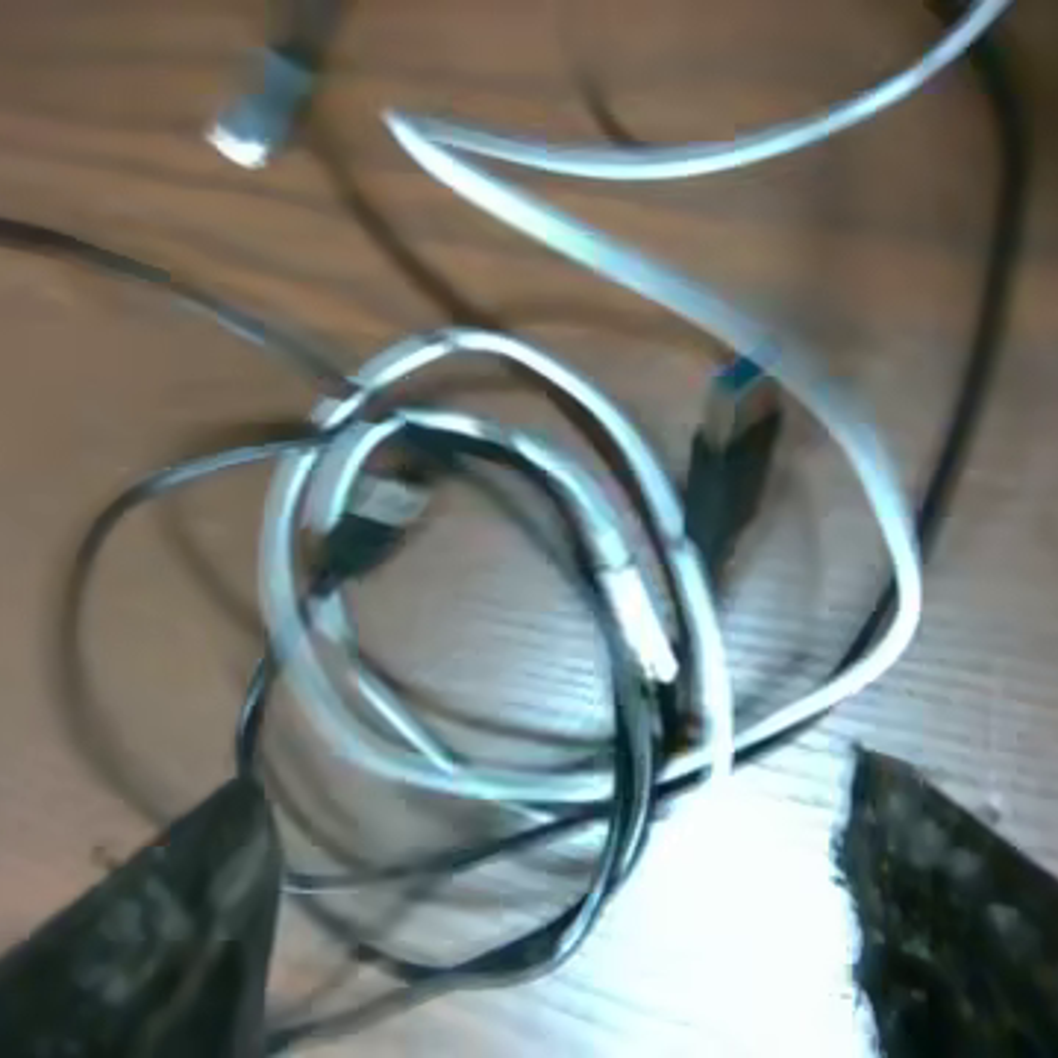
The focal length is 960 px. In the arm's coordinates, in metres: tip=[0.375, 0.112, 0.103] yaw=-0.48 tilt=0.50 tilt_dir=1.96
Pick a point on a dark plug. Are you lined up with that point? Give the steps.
Dark plug: pixel (727, 456)
Where the gripper would land: (752, 635)
Offset right in the picture: about -0.006 m
Offset up in the picture: about 0.037 m
Picture right, in the arm's axes = (cos(yaw), sin(yaw)) = (cos(-0.48), sin(-0.48)) = (0.887, -0.462)
Picture up, in the arm's axes = (-sin(yaw), cos(yaw)) = (0.462, 0.887)
Move = offset right * picture right + offset up * picture up = -0.006 * (0.887, -0.462) + 0.037 * (0.462, 0.887) = (0.012, 0.036) m
Target = tip + move = (0.375, 0.112) + (0.012, 0.036) = (0.387, 0.148) m
Distance to move = sqrt(0.012^2 + 0.036^2) = 0.038 m
Lined up (within 0.02 m)? 0.038 >= 0.02, so no
